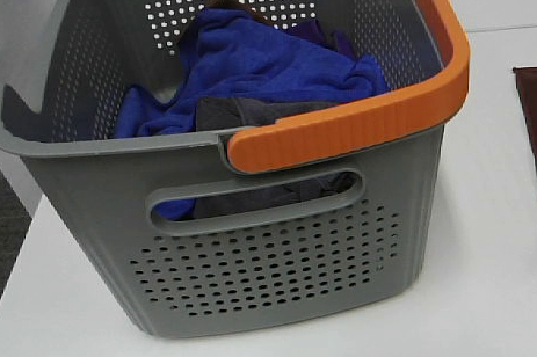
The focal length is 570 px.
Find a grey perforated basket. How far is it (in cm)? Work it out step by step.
Position in the image: (342, 250)
Edge pixels: (31, 80), (402, 289)
Span in the image = sqrt((402 - 31)^2 + (289 - 80)^2) = 426 px
Real span ≈ 28.9 cm
Depth = focal length * real span / span in the image = 570 * 28.9 / 426 = 38.7 cm
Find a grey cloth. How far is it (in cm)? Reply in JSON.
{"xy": [216, 114], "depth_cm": 49.6}
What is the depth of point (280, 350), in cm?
41.6
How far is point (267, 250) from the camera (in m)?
0.356
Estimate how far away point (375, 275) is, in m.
0.406
